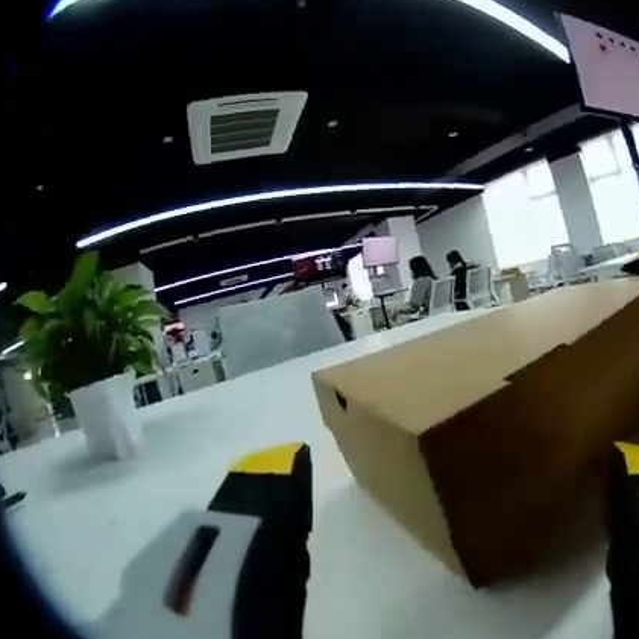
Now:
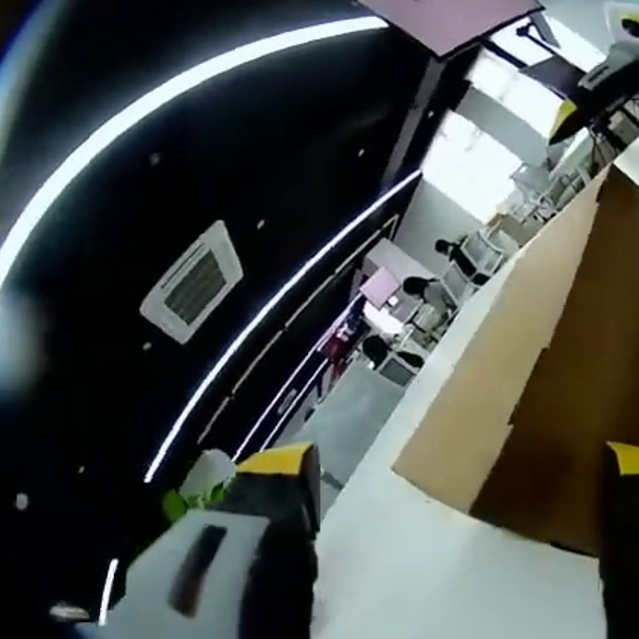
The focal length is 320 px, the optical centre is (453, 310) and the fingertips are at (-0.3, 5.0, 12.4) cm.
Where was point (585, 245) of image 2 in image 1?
[620, 307]
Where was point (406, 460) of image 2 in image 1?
[337, 372]
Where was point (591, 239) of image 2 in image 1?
[627, 306]
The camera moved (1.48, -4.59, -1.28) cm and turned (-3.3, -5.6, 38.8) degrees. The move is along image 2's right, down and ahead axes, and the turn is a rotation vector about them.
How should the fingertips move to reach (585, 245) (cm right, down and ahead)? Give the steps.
In image 1: (620, 307)
Lens distortion: too large to triangulate
Estimated depth ≈ 18.2 cm
Right of the camera ≈ 8.1 cm
Down from the camera ≈ -4.0 cm
Offset = (right, down, depth) - fingertips = (8.1, -4.0, 18.2) - (-0.3, 5.0, 12.4) = (8.4, -9.0, 5.8) cm
Between the fingers? no
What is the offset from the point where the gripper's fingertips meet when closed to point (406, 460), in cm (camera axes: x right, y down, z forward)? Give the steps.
In image 1: (337, 372)
Lens distortion: too large to triangulate
Estimated depth ≈ 22.0 cm
Right of the camera ≈ -3.6 cm
Down from the camera ≈ 11.3 cm
Offset = (right, down, depth) - fingertips = (-3.6, 11.3, 22.0) - (-0.3, 5.0, 12.4) = (-3.3, 6.3, 9.6) cm
Between the fingers? no
